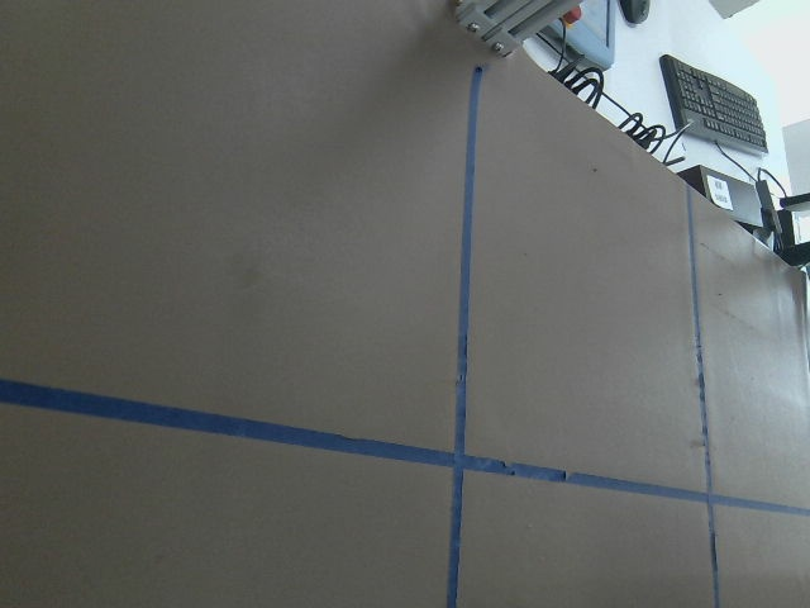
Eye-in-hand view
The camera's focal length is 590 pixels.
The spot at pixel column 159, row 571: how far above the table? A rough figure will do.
approx. 0 cm
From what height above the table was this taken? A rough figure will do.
approx. 31 cm
